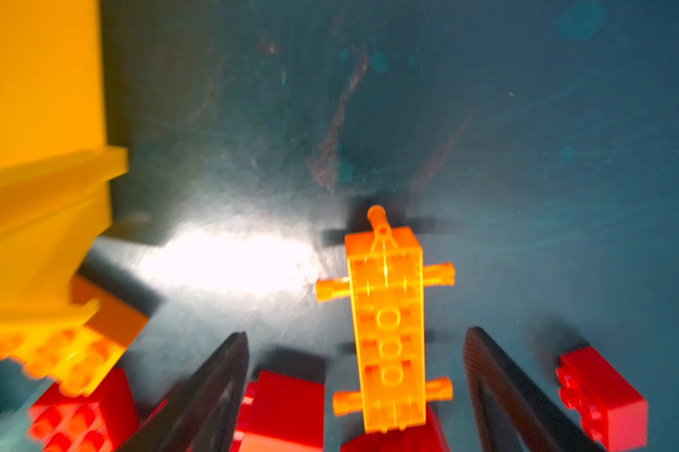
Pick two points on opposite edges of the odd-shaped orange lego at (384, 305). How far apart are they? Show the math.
True size ≈ 9.4 cm
Edges: (382, 431), (386, 220)
Size in pixels = √((386 - 382)² + (431 - 220)²) = 211 px
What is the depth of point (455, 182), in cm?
13.1
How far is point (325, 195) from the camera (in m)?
0.129
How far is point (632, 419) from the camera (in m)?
0.138
